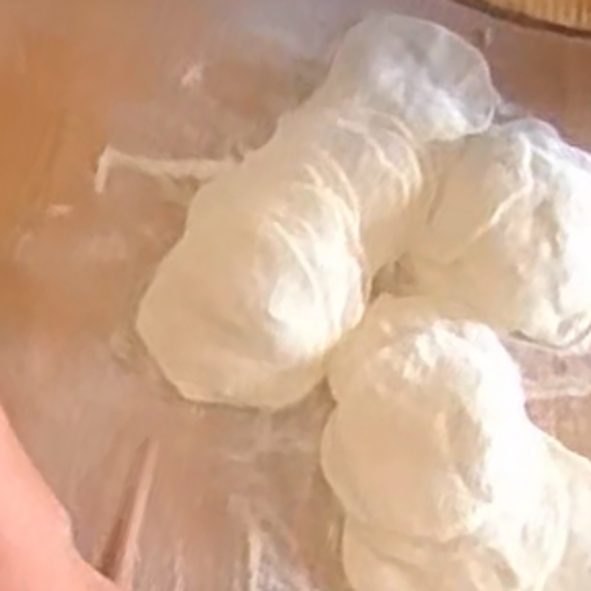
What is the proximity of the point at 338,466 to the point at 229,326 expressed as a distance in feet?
0.27

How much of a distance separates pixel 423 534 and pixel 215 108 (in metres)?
0.24

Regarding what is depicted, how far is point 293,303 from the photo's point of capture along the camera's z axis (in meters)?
0.59

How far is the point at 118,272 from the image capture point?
61.3cm

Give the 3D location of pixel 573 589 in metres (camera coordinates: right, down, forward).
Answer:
(0.120, 0.128, 0.575)

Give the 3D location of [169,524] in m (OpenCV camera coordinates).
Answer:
(-0.057, 0.104, 0.584)

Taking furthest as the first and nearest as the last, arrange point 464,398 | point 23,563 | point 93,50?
1. point 93,50
2. point 464,398
3. point 23,563

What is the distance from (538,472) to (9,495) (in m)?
0.25

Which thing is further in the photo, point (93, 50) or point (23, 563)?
point (93, 50)

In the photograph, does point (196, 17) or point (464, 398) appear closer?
point (464, 398)

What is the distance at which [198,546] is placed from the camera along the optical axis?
58.0 cm

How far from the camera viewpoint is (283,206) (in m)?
0.60

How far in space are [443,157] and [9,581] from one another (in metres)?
0.30

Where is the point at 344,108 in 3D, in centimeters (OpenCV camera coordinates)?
(2.4, -9.3, 63.9)

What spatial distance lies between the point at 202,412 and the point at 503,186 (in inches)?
6.91

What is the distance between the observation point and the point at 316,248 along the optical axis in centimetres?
59.7

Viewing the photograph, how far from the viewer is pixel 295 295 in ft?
1.93

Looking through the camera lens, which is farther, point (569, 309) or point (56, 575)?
point (569, 309)

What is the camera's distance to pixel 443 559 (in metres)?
0.57

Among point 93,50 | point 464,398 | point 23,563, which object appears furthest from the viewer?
point 93,50

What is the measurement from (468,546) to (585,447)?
0.253 ft

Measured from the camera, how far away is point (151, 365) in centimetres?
60.1

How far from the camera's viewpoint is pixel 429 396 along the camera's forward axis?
1.884 ft
